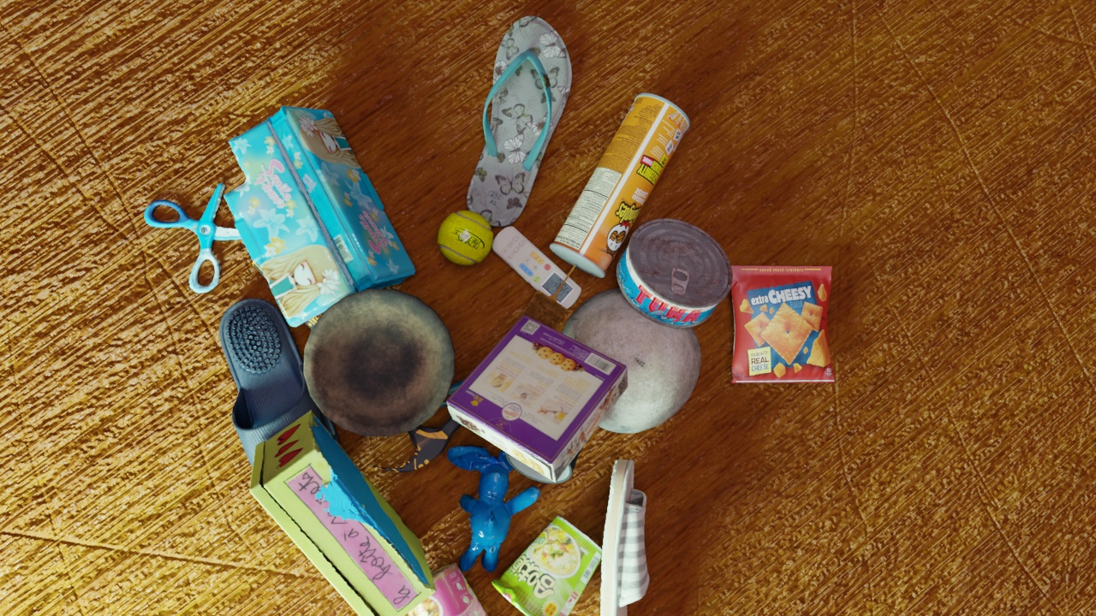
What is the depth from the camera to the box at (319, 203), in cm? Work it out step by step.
Opposite edges: (280, 109), (373, 288)
True size across the view: about 23.1 cm
Size in the image = sqrt((373 - 280)^2 + (288 - 109)^2) = 202 px
Focal length: about 790 px
Distance = focal length * true size / size in the image = 790 * 23.1 / 202 = 90.3 cm
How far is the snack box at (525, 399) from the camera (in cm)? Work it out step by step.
Opposite edges: (579, 342), (503, 451)
True size across the view: about 14.6 cm
Size in the image = sqrt((579 - 503)^2 + (451 - 342)^2) = 133 px
Distance = focal length * true size / size in the image = 790 * 14.6 / 133 = 86.7 cm
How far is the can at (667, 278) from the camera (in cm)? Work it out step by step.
Opposite edges: (617, 272), (731, 273)
True size across the view: about 13.6 cm
Size in the image = sqrt((731 - 617)^2 + (273 - 272)^2) = 114 px
Distance = focal length * true size / size in the image = 790 * 13.6 / 114 = 94.2 cm
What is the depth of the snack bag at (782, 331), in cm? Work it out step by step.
Opposite edges: (782, 266), (782, 382)
True size across the view: about 14.3 cm
Size in the image = 382 - 266 = 116 px
Distance = focal length * true size / size in the image = 790 * 14.3 / 116 = 97.4 cm
